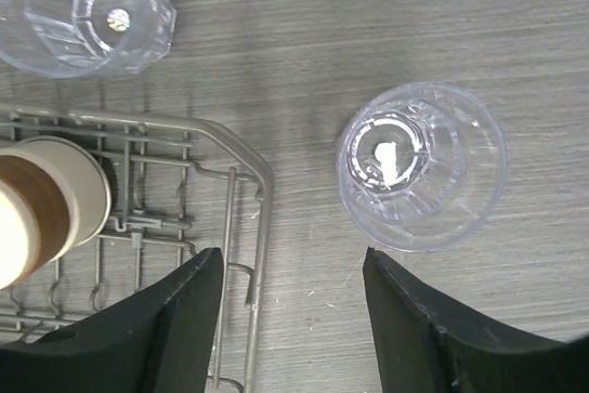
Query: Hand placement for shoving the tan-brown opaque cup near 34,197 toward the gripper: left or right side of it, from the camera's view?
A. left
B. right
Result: A
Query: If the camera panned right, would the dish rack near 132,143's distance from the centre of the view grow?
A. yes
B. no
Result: A
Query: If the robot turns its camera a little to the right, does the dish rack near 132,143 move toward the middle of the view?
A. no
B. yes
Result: A
